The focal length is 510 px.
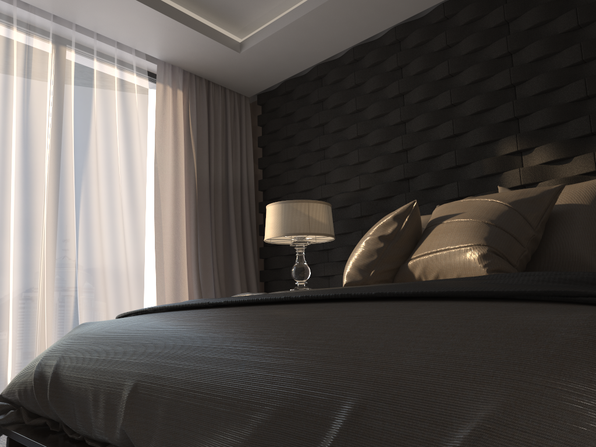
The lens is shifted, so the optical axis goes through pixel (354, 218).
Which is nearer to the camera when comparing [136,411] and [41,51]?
[136,411]

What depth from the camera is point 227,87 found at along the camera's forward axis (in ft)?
14.7

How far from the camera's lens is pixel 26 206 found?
3.05 metres

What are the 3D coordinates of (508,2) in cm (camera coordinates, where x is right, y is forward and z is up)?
(92, 306, 129)

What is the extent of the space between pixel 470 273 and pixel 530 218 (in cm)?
33

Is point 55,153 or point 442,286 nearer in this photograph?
point 442,286

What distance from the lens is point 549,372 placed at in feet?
1.95

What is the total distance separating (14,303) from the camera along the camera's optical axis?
9.75ft

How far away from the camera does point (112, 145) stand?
3540 millimetres

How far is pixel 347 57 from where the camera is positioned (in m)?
3.92

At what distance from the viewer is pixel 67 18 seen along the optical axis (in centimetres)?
335

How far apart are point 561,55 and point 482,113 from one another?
537 millimetres

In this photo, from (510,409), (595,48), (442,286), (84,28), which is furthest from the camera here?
(84,28)

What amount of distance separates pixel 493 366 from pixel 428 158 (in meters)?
2.78

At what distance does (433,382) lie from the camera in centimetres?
66

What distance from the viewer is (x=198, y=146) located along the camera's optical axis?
4.16 m

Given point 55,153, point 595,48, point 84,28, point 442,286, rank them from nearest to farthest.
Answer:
1. point 442,286
2. point 595,48
3. point 55,153
4. point 84,28

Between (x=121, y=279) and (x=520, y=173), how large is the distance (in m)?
2.67

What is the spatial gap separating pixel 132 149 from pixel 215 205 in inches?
31.9

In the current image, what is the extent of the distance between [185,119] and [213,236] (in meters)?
0.95

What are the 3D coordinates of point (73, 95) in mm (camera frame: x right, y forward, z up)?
(-1830, 3332, 802)

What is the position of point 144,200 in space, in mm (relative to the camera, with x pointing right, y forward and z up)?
(-1520, 3711, 130)

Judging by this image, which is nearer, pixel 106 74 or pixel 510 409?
pixel 510 409
